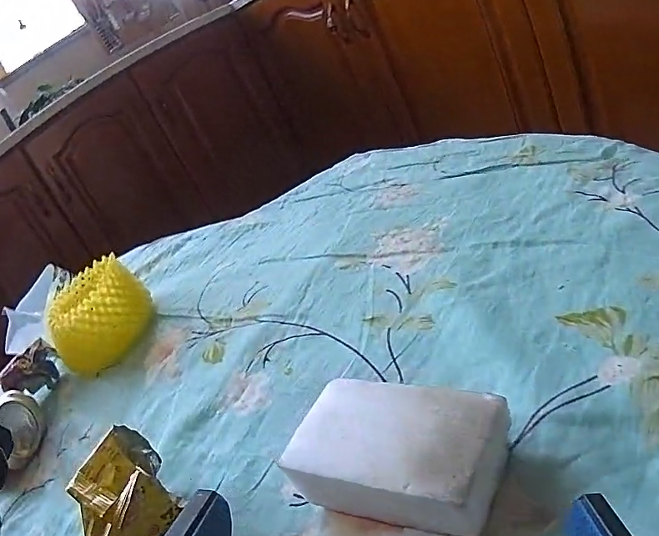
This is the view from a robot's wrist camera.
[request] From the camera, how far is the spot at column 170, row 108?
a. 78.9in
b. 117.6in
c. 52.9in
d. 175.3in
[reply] c
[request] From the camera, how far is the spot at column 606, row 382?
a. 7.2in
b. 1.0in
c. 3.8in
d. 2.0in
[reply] a
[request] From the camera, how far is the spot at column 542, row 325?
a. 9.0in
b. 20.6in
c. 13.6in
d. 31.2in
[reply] a
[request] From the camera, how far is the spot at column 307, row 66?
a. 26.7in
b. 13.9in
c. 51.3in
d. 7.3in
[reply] c
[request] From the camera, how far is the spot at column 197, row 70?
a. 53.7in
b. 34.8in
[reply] a
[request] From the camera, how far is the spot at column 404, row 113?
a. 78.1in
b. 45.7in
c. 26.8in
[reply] b
